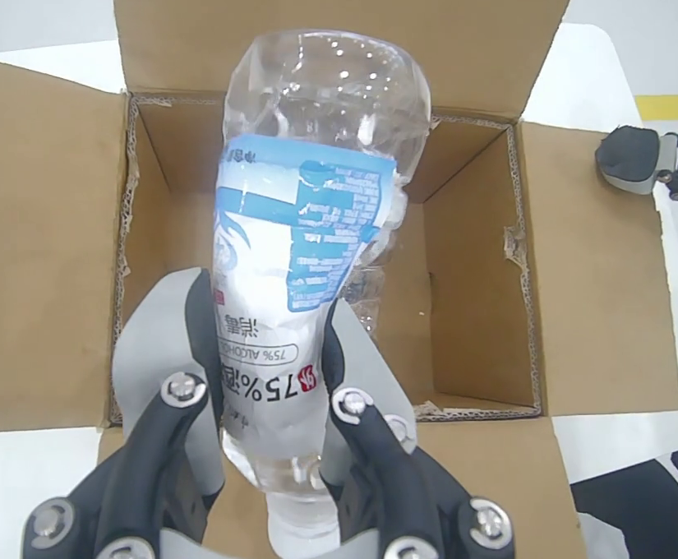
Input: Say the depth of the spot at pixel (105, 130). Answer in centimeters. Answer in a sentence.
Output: The spot at pixel (105, 130) appears at a camera distance of 25.1 centimeters.
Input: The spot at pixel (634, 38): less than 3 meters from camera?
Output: yes
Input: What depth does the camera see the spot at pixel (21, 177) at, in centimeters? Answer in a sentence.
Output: The distance between the lens and the spot at pixel (21, 177) is 21.5 centimeters.
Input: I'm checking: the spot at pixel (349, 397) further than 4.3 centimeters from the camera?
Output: yes
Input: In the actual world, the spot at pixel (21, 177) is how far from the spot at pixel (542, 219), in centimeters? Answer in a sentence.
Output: In the real scene, the spot at pixel (21, 177) and the spot at pixel (542, 219) are separated by 36.2 centimeters, point to point.
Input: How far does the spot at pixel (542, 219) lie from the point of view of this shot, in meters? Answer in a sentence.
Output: Seen from the camera, the spot at pixel (542, 219) lies at a depth of 0.322 meters.
